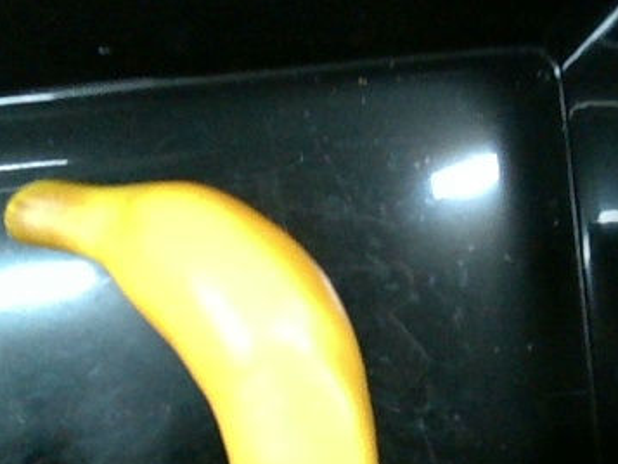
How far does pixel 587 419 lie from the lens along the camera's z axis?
174 millimetres

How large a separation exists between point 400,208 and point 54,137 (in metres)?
0.095

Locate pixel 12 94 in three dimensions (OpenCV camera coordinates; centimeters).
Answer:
(-7.9, -3.6, 18.7)

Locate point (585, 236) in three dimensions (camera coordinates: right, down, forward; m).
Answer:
(0.074, 0.001, 0.176)

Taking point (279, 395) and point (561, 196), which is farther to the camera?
point (561, 196)

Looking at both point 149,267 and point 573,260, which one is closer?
point 149,267

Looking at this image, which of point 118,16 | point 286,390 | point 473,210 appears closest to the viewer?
point 286,390

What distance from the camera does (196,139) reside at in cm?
18.5

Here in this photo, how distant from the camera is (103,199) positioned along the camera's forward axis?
0.536 ft

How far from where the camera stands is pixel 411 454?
6.92 inches

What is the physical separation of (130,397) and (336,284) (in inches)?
2.48

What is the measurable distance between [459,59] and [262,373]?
0.340 feet

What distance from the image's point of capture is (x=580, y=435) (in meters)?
0.174

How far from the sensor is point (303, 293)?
137mm

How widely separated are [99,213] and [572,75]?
0.413 ft

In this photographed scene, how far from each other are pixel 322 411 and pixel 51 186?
0.094 meters

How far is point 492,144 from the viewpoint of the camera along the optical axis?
0.182 meters

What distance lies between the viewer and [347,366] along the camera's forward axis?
134 mm

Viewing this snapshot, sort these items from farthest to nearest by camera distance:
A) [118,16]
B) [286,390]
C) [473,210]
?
1. [473,210]
2. [118,16]
3. [286,390]

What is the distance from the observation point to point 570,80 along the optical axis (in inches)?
7.05

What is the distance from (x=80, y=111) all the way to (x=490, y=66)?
111 millimetres

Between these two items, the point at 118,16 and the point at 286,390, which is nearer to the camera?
the point at 286,390

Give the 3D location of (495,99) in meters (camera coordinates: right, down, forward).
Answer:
(0.051, -0.036, 0.183)
